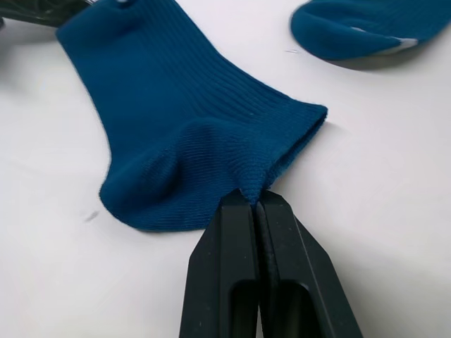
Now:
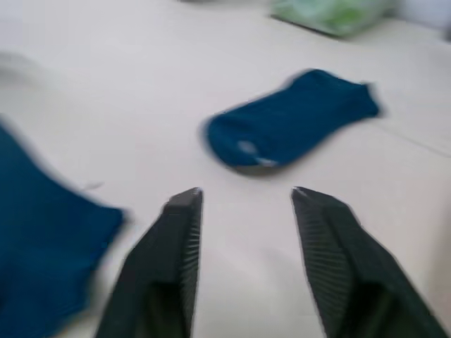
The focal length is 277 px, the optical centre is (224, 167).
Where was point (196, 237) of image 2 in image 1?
on the gripper
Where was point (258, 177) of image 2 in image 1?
[382, 70]
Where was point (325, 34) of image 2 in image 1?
out of view
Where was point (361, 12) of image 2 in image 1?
out of view
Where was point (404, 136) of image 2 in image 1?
out of view
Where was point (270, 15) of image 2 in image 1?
out of view
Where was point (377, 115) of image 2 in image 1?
out of view
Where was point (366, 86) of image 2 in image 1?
out of view
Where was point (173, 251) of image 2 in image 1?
on the gripper
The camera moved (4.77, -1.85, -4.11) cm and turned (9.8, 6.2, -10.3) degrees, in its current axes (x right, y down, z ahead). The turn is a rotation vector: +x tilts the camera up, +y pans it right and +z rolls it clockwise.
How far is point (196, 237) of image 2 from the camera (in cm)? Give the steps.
Match in image 1: it moves with the camera, so can't triangulate
Depth by eye ≈ 8.2 cm
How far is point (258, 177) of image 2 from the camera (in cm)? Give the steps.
Match in image 1: (382, 70)
Lens distortion: small
Without the rotation = (382, 70) rotated by (-9.8, -6.2, 10.3) degrees = (349, 148)
Disparity in x = 349 − 258 = 91 px
Pixels from centre = 349 − 224 = 125 px
Depth = (focal length × move right − pixels from centre × move ahead) / disparity = (277 × 4.77 − 125 × (-4.11)) / 91 = (1321.29 − (-513.75)) / 91 = 1835.04 / 91 = 20.2 cm
